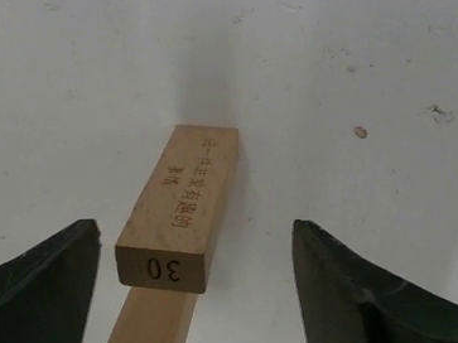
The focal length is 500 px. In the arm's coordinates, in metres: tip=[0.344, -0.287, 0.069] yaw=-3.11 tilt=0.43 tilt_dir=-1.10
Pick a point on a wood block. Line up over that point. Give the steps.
Wood block: pixel (167, 241)
Where the gripper would land: (192, 229)
Offset right in the image: about -0.003 m
Offset up in the image: about 0.007 m, after correcting for the viewing angle (in raw pixels, the point is below the landing spot)
Image right, in the arm's axes = (cos(yaw), sin(yaw)) = (cos(-3.11), sin(-3.11)) = (-1.000, -0.032)
Image up, in the arm's axes = (-sin(yaw), cos(yaw)) = (0.032, -1.000)
Move = offset right * image right + offset up * image up = -0.003 * (-1.000, -0.032) + 0.007 * (0.032, -1.000) = (0.003, -0.007) m
New position = tip + move = (0.344, -0.287) + (0.003, -0.007) = (0.347, -0.294) m
Length of the move = sqrt(0.003^2 + (-0.007)^2) = 0.008 m
Already lined up (within 0.02 m)? 0.008 < 0.02, so yes
